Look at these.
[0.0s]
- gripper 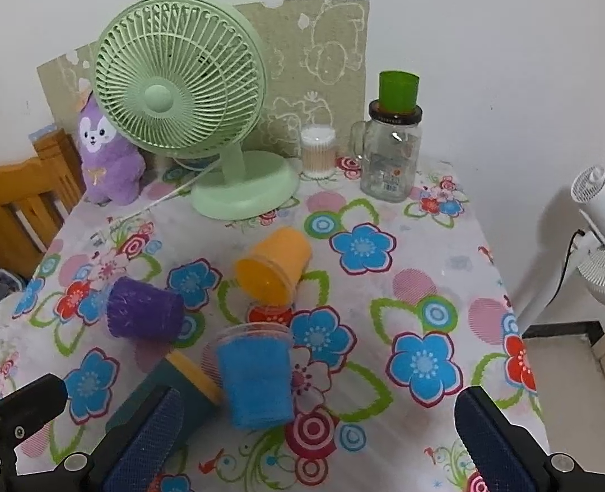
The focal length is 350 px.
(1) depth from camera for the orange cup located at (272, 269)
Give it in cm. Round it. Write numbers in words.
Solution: Thirty-four centimetres
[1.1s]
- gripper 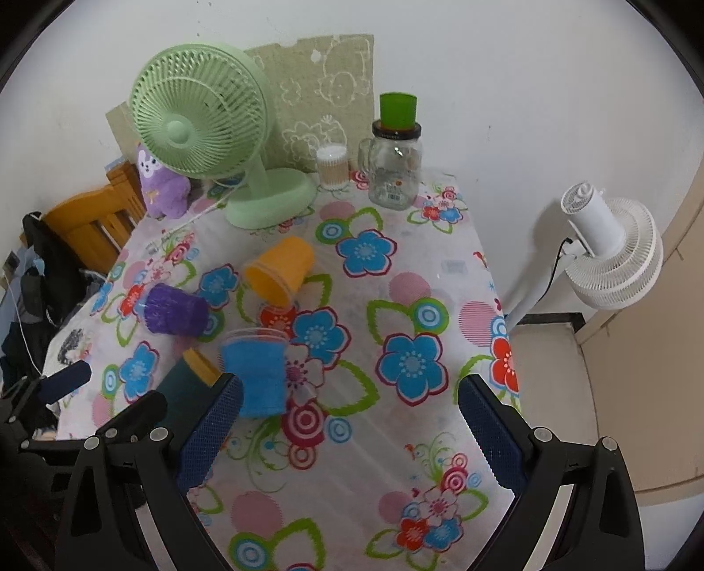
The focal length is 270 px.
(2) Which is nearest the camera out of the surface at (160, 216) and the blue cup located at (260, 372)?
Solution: The blue cup located at (260, 372)
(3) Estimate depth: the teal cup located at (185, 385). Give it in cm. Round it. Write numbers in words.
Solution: Twenty-three centimetres
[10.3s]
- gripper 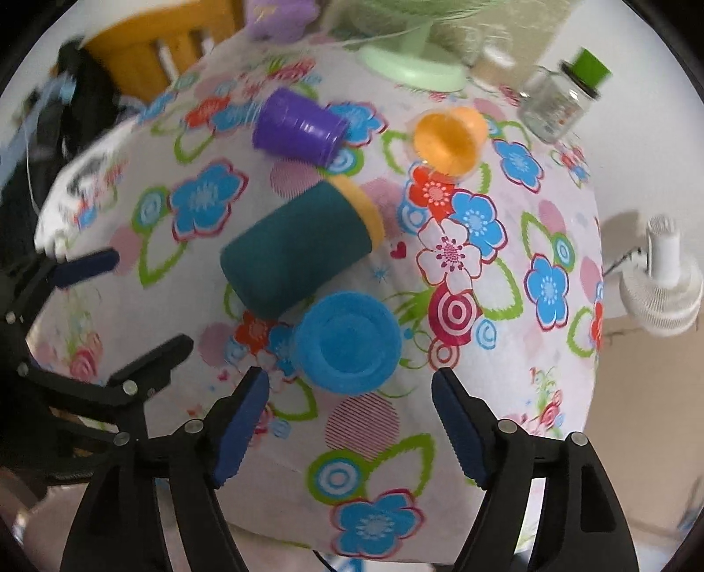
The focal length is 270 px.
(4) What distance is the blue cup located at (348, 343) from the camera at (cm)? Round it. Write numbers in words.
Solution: Fourteen centimetres
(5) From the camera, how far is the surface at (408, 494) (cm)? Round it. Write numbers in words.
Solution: Nineteen centimetres
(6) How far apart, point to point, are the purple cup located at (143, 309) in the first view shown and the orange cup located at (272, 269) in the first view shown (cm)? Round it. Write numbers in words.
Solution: Fourteen centimetres
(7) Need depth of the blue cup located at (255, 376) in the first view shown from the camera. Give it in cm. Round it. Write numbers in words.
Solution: Twenty-seven centimetres
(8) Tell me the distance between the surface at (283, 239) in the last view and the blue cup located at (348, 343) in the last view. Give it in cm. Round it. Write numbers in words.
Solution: Eight centimetres
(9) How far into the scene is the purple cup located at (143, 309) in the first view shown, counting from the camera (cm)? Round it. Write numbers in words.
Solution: Thirty-three centimetres
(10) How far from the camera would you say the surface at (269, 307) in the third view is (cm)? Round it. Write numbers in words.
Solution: Eighteen centimetres
